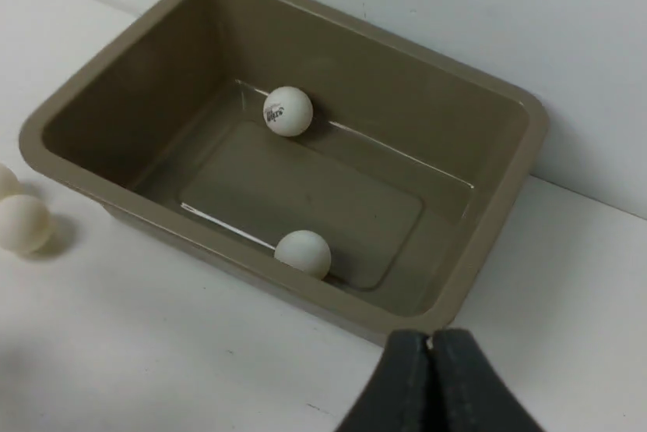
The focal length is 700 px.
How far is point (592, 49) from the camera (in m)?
0.495
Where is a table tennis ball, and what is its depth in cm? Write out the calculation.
Pixel: (300, 250)
Endpoints: (281, 239), (330, 262)
Span in the image = √((330 - 281)² + (262 - 239)²) = 54 px
True span ≈ 3.7 cm
Depth = focal length × true span / span in the image = 700 × 3.7 / 54 = 48.0 cm
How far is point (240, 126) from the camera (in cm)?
60.1
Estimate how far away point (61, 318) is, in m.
0.481
